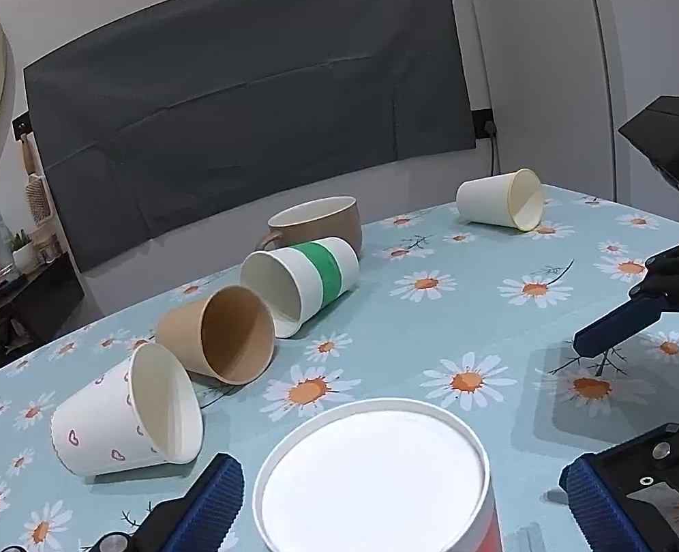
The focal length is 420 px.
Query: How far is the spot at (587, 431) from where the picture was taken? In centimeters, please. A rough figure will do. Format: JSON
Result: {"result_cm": 17}
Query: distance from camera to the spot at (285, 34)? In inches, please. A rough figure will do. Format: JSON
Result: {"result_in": 37}
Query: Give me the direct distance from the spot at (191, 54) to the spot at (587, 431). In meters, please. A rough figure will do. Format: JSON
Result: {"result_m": 1.10}
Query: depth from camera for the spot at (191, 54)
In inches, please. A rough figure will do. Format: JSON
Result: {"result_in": 36}
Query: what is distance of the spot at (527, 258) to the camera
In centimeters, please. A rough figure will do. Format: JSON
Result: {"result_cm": 38}
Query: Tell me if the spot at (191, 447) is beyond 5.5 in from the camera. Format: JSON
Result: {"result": true}
